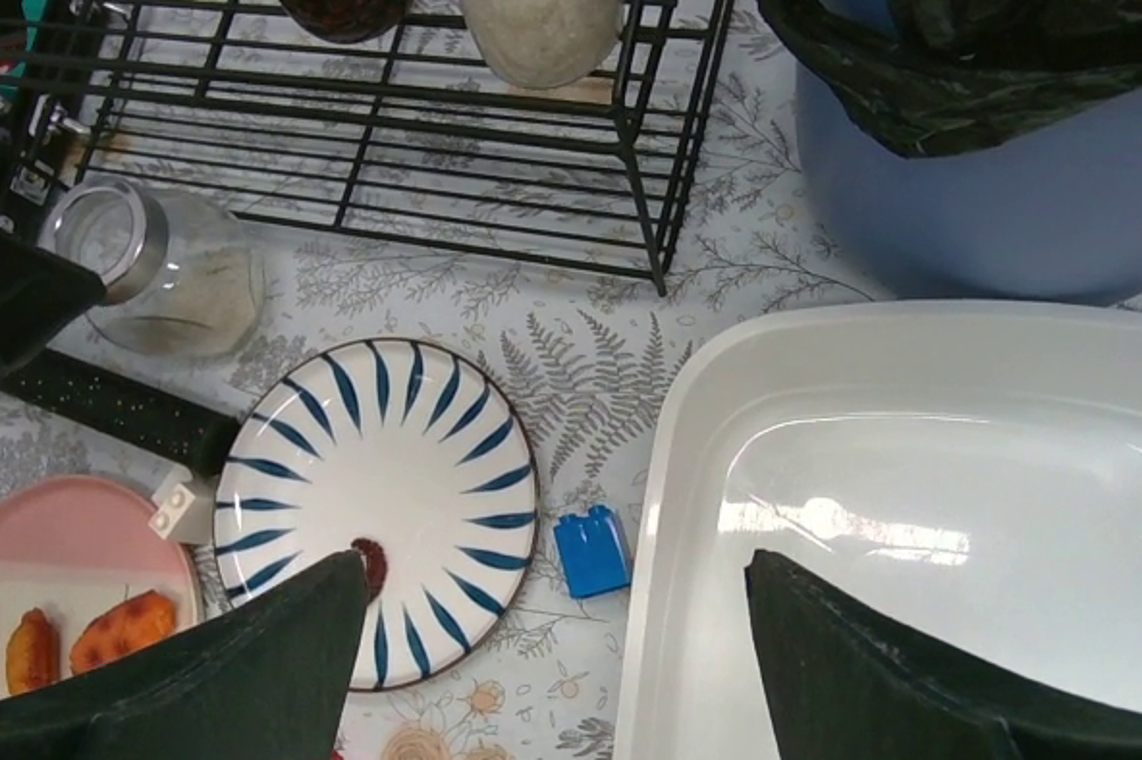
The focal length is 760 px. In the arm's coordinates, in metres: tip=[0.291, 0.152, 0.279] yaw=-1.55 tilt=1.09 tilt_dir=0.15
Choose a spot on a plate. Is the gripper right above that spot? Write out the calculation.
Plate: pixel (388, 452)
Where the gripper would land: (668, 602)
Error right in the picture ≈ -0.166 m
Error up in the picture ≈ 0.089 m
Picture right, in the arm's axes = (cos(yaw), sin(yaw)) = (cos(-1.55), sin(-1.55)) = (0.021, -1.000)
Picture up, in the arm's axes = (-sin(yaw), cos(yaw)) = (1.000, 0.021)
Move = error right × picture right + error up × picture up = -0.166 × (0.021, -1.000) + 0.089 × (1.000, 0.021) = (0.086, 0.168) m
Target = tip + move = (0.291, 0.152) + (0.086, 0.168) = (0.377, 0.320) m
Length of the move = √(0.086² + 0.168²) = 0.189 m
Lined up (within 0.02 m)? 0.189 ≥ 0.02, so no
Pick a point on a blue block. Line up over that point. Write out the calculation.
Blue block: pixel (593, 548)
Where the gripper would land: (668, 602)
Error right in the picture ≈ -0.039 m
Error up in the picture ≈ 0.028 m
Picture right, in the arm's axes = (cos(yaw), sin(yaw)) = (cos(-1.55), sin(-1.55)) = (0.021, -1.000)
Picture up, in the arm's axes = (-sin(yaw), cos(yaw)) = (1.000, 0.021)
Move = error right × picture right + error up × picture up = -0.039 × (0.021, -1.000) + 0.028 × (1.000, 0.021) = (0.027, 0.040) m
Target = tip + move = (0.291, 0.152) + (0.027, 0.040) = (0.318, 0.192) m
Length of the move = √(0.027² + 0.040²) = 0.048 m
Lined up before moving (within 0.02 m)? 0.048 ≥ 0.02, so no
